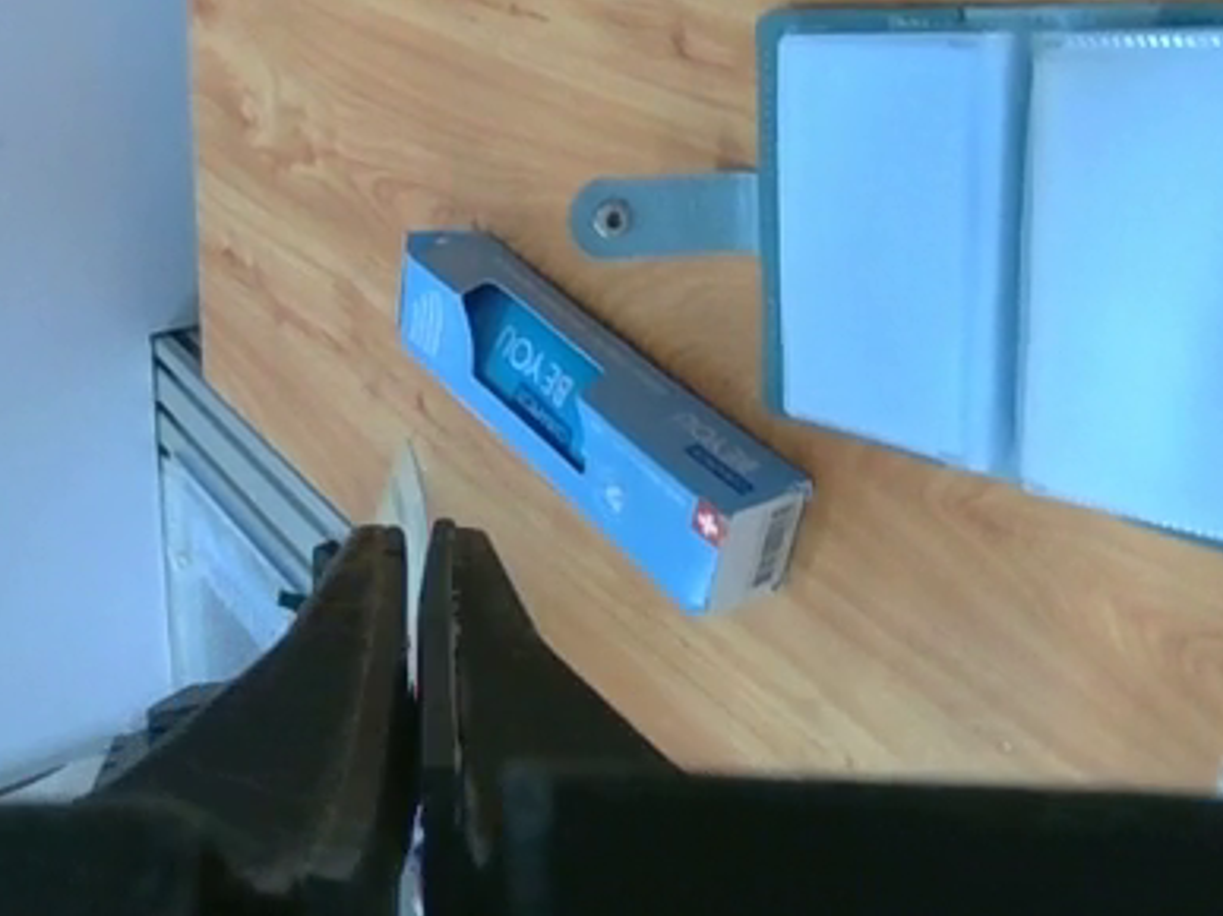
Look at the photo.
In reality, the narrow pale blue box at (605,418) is 1.9 inches wide.
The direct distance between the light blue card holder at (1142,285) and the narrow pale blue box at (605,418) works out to 6.0 inches.
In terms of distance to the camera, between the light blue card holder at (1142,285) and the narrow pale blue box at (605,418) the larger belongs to the narrow pale blue box.
